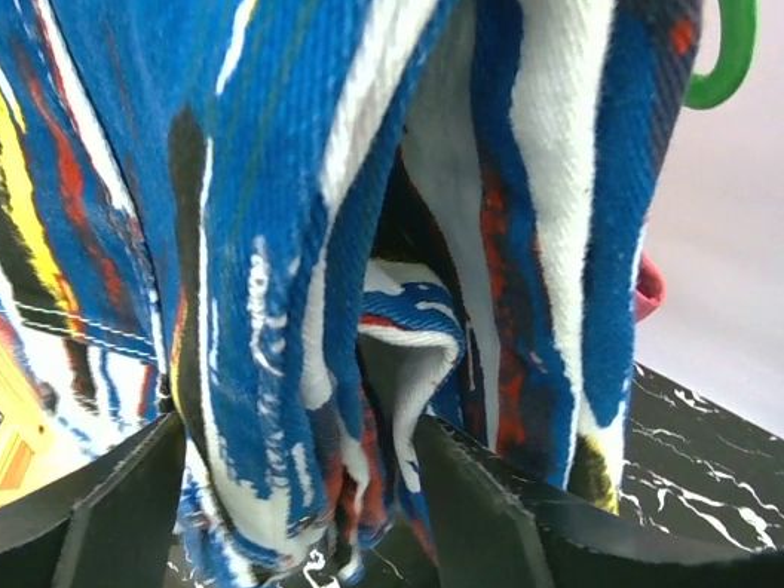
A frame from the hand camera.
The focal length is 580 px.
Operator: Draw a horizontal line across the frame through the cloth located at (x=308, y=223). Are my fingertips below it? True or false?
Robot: True.
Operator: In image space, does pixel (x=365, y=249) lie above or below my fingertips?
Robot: Above.
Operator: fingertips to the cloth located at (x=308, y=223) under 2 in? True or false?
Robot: False.
